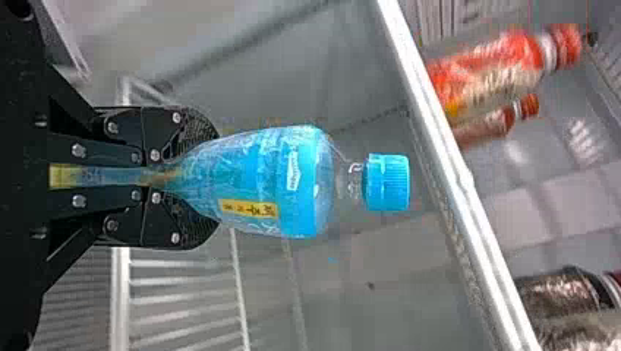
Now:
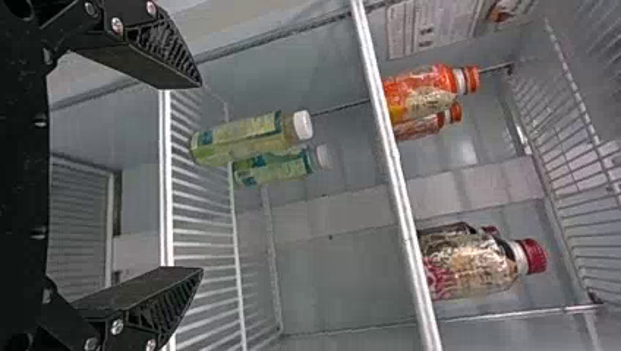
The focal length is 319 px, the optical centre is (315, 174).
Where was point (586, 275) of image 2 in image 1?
out of view
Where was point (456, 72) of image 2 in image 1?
[540, 38]
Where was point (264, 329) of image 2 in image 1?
out of view
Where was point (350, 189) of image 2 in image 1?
[390, 220]
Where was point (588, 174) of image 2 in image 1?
out of view
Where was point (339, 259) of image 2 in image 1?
[385, 315]
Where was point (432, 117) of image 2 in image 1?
[498, 114]
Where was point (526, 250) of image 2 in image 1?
out of view
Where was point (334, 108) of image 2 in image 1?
[358, 122]
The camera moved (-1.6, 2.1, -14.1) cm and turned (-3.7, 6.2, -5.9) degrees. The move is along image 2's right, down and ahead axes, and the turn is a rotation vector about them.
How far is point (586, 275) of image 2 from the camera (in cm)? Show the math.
In image 1: out of view, so can't triangulate
Depth by eye ≈ 53.6 cm
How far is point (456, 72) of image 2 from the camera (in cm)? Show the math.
In image 1: (540, 38)
Lens distortion: small
Corrected for the turn = (540, 38) rotated by (3.7, -6.2, 5.9) degrees = (510, 45)
Parallax in x = 510 − 456 = 54 px
Pixels from centre = 510 − 315 = 195 px
Depth = (focal length × move right − pixels from centre × move ahead) / parallax = (319 × (-1.6) − 195 × (-14.1)) / 54 = (-510.4 − (-2749.5)) / 54 = 2239.1 / 54 = 41.5 cm
